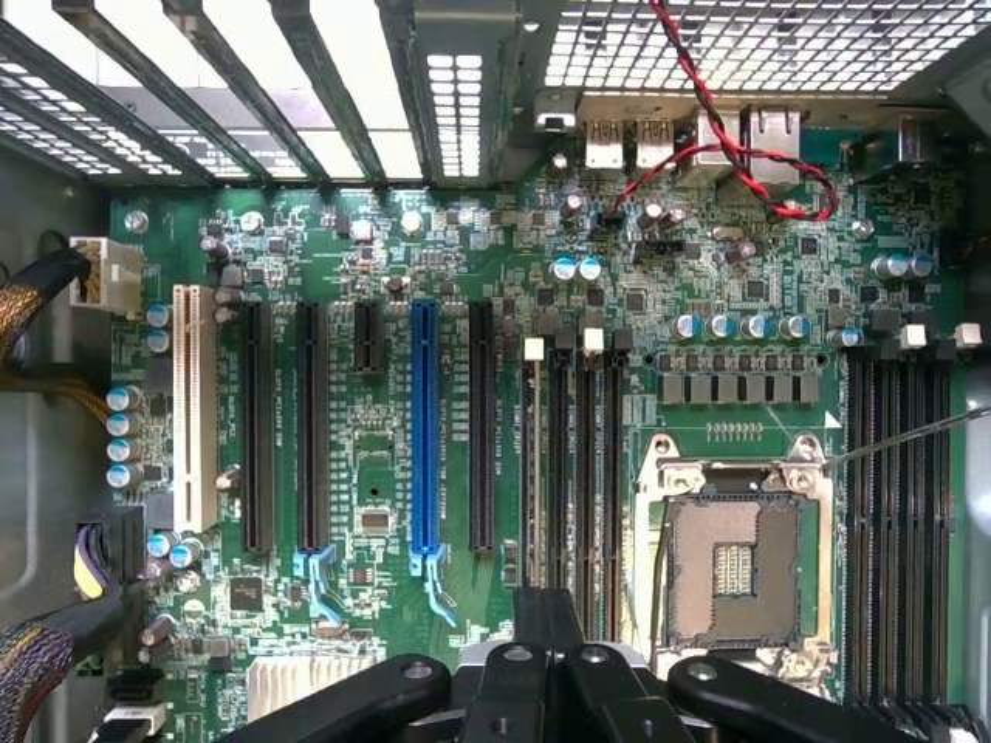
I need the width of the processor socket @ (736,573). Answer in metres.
0.05 metres.
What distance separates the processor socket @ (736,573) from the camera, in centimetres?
23 centimetres.
